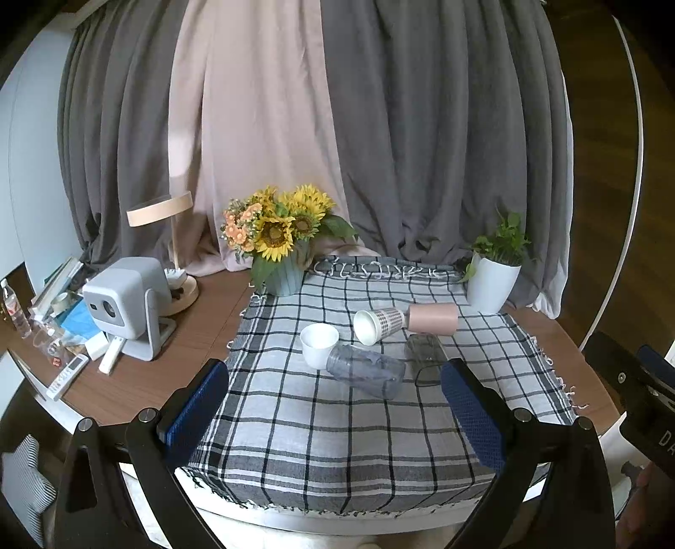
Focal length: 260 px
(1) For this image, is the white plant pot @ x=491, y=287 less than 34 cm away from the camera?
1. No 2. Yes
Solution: 1.
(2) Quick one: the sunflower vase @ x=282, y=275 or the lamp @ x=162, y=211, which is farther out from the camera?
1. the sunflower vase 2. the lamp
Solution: 1.
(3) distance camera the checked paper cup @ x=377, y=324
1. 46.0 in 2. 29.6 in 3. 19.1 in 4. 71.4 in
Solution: 3.
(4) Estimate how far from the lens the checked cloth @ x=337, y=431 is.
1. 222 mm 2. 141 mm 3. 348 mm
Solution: 3.
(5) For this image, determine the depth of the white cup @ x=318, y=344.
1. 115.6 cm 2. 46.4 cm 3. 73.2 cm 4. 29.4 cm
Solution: 2.
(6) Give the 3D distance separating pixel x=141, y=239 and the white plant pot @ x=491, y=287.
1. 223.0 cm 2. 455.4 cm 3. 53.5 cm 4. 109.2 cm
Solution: 4.
